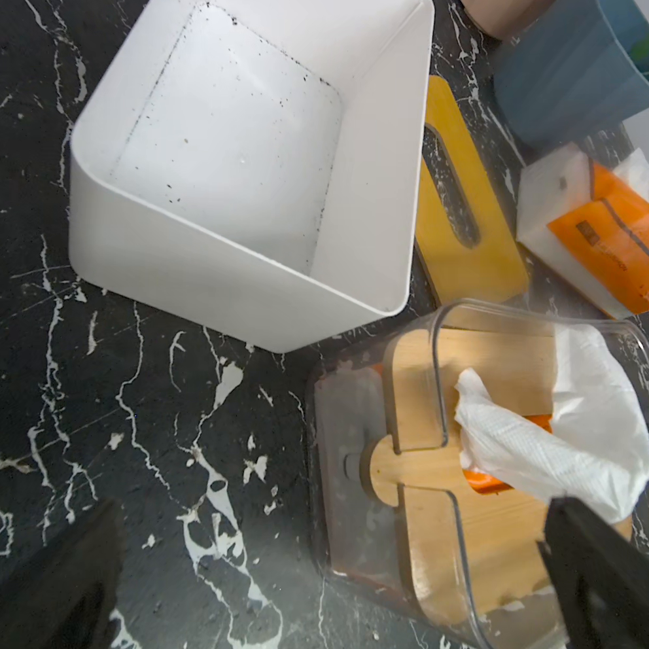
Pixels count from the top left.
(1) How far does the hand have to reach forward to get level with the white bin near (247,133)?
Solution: Approx. 222 mm.
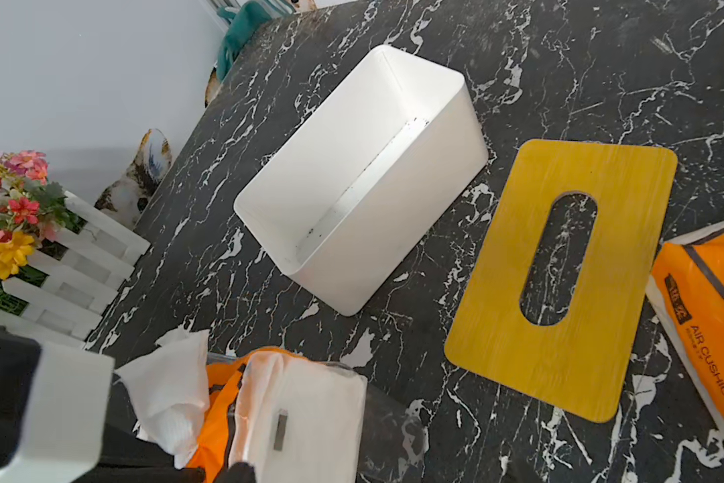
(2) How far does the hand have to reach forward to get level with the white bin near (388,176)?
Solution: Approx. 279 mm.
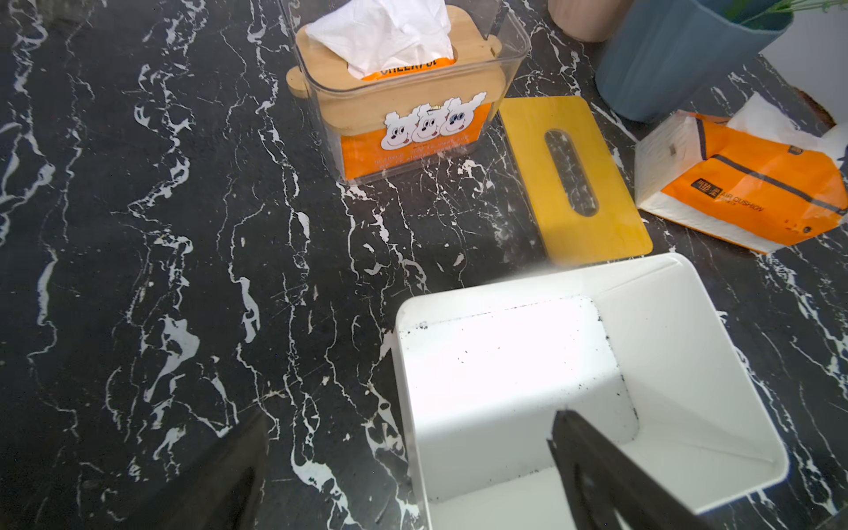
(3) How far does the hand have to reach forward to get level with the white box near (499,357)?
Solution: Approx. 127 mm.
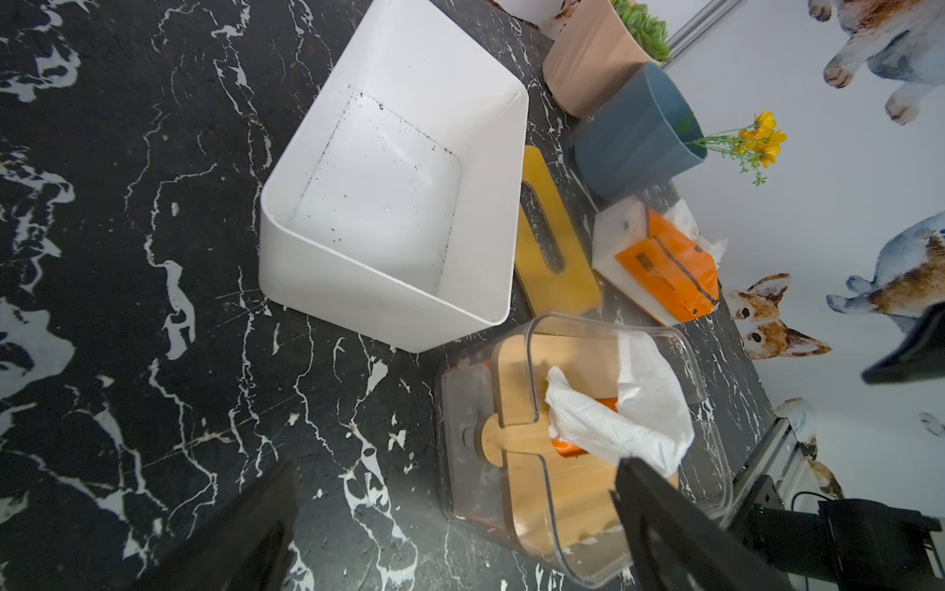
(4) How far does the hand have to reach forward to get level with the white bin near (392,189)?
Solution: Approx. 225 mm.
